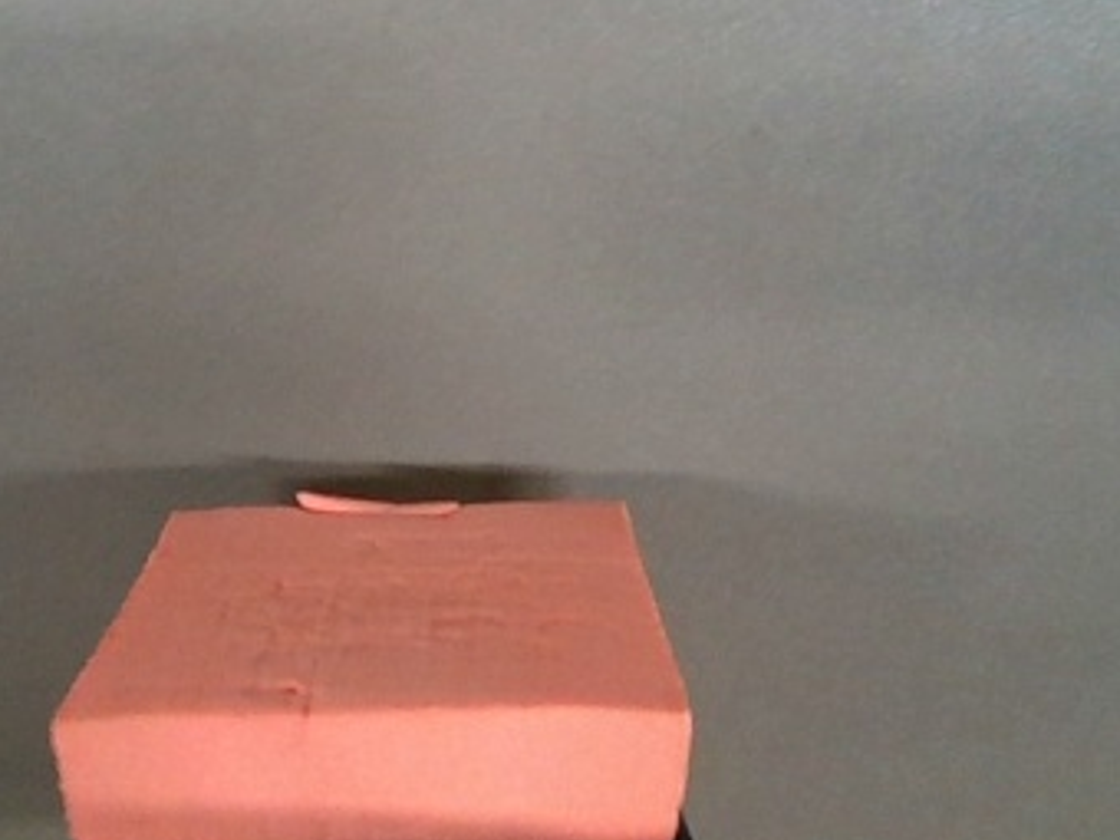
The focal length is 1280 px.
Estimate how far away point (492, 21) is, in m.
0.187
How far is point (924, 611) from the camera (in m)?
0.212
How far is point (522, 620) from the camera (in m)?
0.138
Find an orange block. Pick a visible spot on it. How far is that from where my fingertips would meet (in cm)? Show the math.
Where the fingertips would meet: pixel (392, 831), depth ≈ 16.4 cm
Orange block: pixel (377, 742), depth ≈ 12.1 cm
Ahead = object depth - fingertip depth = 12.1 - 16.4 = -4.3 cm
Right of the fingertips ≈ 0.1 cm
Down from the fingertips ≈ -2.4 cm
Straight-line distance = sqrt(ahead^2 + right^2 + down^2) = sqrt((-4.3)^2 + 0.1^2 + (-2.4)^2) = 4.9 cm
